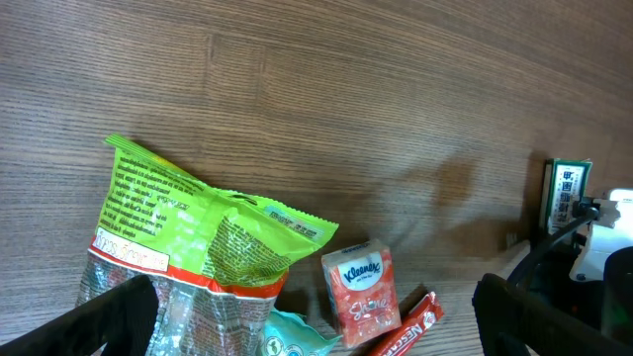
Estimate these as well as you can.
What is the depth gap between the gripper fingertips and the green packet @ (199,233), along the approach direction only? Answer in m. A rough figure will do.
around 0.08 m

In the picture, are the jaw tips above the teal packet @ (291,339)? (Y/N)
Y

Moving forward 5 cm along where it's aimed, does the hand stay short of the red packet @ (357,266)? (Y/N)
Y

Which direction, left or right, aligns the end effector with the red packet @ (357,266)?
right

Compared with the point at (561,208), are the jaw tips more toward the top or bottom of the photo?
bottom

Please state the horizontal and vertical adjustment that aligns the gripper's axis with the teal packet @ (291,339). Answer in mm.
left 18 mm; down 134 mm

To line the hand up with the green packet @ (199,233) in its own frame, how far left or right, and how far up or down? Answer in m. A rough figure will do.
left 0.07 m; down 0.04 m

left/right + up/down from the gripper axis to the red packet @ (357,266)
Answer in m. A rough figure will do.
right 0.03 m; down 0.09 m

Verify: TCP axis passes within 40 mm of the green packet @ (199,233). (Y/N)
N

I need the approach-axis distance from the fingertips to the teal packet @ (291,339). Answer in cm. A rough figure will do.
around 9 cm

